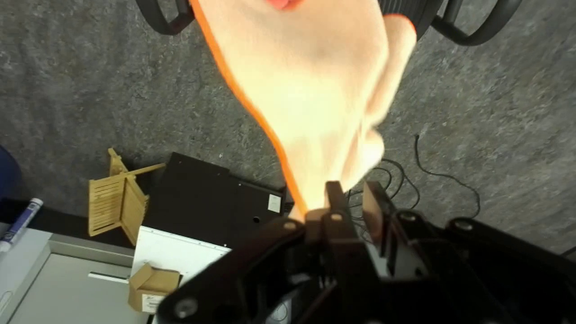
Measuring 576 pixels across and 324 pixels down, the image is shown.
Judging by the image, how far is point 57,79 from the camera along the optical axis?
1.420 metres

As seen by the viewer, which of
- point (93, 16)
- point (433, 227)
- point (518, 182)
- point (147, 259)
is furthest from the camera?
point (518, 182)

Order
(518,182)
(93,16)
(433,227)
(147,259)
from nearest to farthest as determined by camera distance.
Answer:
(433,227), (93,16), (147,259), (518,182)

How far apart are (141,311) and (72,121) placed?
37.53 inches

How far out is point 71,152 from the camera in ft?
5.649

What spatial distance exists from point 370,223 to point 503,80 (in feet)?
4.735

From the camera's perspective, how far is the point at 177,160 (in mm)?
1637

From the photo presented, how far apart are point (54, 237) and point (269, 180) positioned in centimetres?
132.5

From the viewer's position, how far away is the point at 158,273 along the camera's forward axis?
1469 millimetres

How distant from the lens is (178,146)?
1643 mm

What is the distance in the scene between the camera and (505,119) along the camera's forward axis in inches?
55.69

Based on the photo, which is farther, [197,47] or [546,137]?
[546,137]

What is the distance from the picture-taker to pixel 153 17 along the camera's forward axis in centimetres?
53.2

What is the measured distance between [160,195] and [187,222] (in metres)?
0.180

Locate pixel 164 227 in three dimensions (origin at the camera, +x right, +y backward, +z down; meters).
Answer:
(-0.510, -1.344, 0.265)

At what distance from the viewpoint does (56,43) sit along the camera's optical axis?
1.309 m

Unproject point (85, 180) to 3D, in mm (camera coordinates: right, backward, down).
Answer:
(-1154, -1869, 103)

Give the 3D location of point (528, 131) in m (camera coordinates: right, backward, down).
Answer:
(1.050, -1.449, -0.138)

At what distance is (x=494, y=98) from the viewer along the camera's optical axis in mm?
1353

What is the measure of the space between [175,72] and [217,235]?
0.703 meters

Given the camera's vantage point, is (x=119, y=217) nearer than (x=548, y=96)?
No

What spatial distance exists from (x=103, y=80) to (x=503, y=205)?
205.5 centimetres
